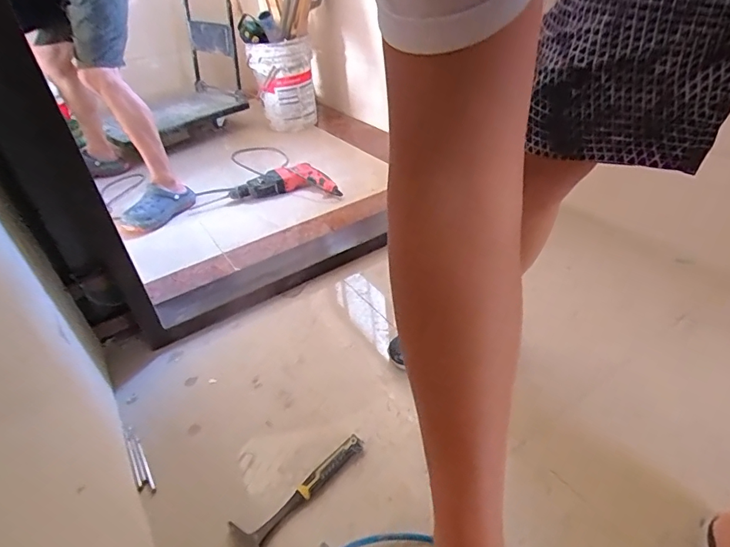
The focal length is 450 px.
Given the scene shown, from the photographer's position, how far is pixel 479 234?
0.29 meters

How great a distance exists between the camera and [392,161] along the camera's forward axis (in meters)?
0.30

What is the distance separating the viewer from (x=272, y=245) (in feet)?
4.65

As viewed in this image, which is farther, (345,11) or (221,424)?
(345,11)

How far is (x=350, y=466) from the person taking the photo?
81.6 cm

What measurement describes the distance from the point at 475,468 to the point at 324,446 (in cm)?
57.9

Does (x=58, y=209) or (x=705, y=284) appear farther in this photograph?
(x=705, y=284)

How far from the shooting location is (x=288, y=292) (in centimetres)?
120.2

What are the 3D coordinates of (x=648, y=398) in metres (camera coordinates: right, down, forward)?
(0.615, 0.271, 0.970)

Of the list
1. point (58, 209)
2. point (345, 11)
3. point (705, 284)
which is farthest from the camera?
point (345, 11)

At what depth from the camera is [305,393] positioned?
0.96 metres

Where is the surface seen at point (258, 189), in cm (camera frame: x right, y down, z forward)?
(-37.0, -29.3, 154.9)

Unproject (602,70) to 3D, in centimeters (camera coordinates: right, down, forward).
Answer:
(26.2, -22.5, 49.2)

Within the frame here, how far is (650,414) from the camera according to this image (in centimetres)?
95.3

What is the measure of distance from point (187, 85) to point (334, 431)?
2.19m

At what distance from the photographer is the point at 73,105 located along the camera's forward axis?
5.161 ft

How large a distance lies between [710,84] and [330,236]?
39.91 inches

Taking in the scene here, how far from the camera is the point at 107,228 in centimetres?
101.7

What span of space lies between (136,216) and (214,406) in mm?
783

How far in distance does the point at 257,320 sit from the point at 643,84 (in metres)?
0.93

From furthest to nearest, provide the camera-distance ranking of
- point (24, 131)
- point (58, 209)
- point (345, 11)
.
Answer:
point (345, 11) → point (58, 209) → point (24, 131)

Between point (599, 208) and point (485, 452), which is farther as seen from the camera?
point (599, 208)

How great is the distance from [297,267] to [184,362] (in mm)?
389
